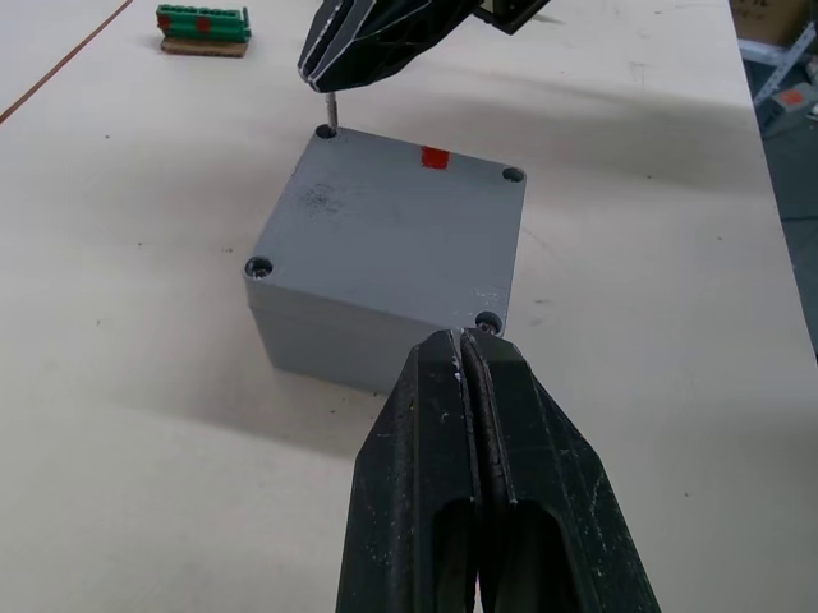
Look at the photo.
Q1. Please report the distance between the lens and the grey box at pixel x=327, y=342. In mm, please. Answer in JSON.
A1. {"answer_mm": 153}

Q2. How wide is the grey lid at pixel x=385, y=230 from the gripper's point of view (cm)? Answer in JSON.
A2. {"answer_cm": 7.2}

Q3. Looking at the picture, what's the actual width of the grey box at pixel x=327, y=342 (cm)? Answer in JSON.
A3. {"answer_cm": 7.2}

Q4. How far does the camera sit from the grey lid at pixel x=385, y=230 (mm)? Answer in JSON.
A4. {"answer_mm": 148}

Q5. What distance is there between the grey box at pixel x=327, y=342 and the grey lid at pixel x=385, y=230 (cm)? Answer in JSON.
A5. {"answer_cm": 3.8}

